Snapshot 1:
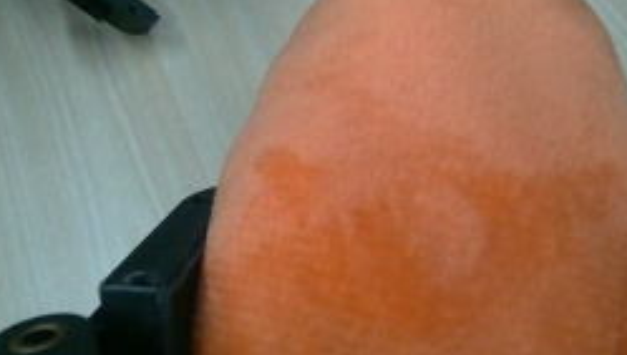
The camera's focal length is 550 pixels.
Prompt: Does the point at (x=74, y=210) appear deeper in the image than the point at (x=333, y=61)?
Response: Yes.

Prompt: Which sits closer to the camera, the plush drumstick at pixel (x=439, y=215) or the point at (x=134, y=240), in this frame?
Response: plush drumstick at pixel (x=439, y=215)

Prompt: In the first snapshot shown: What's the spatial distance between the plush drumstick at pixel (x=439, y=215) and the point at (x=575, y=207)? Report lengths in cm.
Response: 1.7

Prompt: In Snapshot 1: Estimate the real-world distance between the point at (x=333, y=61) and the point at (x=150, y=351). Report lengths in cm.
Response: 4.3

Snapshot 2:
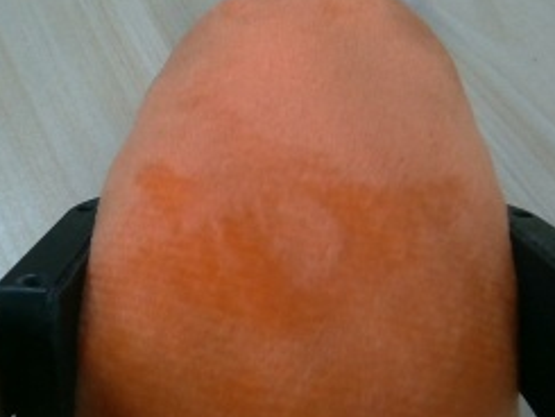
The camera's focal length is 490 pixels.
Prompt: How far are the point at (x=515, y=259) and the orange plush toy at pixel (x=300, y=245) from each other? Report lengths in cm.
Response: 4.3

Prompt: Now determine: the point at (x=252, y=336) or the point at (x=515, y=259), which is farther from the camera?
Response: point at (x=515, y=259)

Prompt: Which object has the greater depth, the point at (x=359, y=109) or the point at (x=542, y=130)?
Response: point at (x=542, y=130)

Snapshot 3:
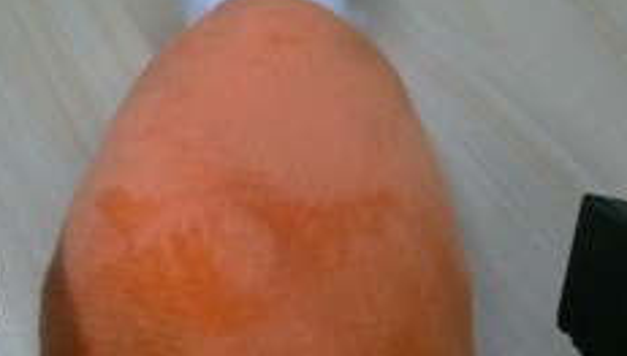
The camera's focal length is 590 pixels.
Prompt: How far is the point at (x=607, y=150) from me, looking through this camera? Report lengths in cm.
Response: 15.9

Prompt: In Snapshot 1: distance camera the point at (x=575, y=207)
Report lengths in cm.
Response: 6.3

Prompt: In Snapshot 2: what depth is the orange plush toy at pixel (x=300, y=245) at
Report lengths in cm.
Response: 6.2

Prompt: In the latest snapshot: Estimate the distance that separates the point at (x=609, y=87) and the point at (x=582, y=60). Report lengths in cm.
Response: 1.0

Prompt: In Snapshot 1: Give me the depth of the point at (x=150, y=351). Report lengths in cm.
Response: 7.0

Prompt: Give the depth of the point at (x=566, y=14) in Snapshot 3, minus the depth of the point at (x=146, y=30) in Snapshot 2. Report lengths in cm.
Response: 2.7

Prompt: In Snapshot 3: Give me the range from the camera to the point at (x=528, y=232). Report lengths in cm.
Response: 14.9

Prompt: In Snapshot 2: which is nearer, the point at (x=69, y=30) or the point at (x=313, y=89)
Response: point at (x=313, y=89)

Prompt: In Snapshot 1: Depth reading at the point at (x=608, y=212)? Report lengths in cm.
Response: 6.4

